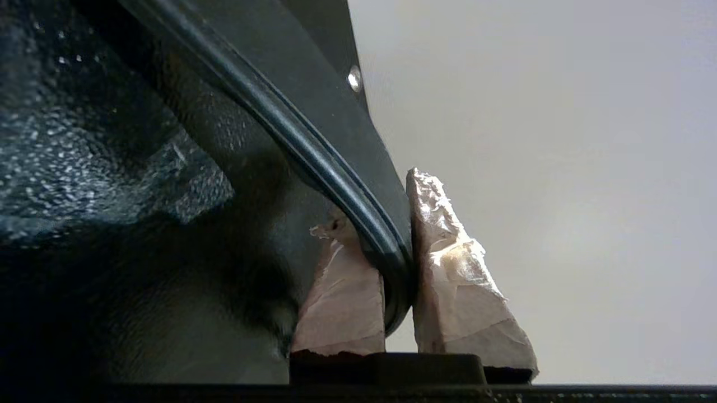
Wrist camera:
How far from the camera would you say the surface at column 490, row 342 is? I need it in cm.
Answer:
7.2 cm
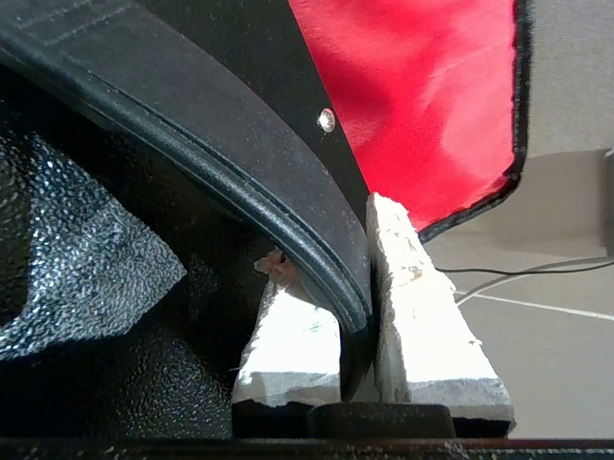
How far from the camera would you say the surface at column 575, row 429 is? I need it in cm.
Answer:
54.3 cm
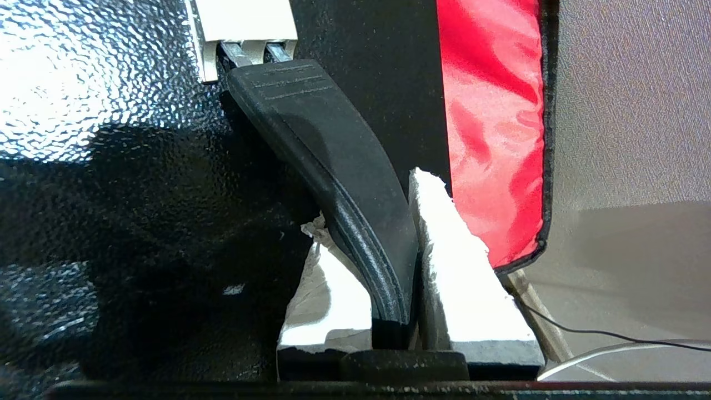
How far from the camera would you say the surface at column 637, row 338 is? I need it in cm.
Answer:
40.0 cm
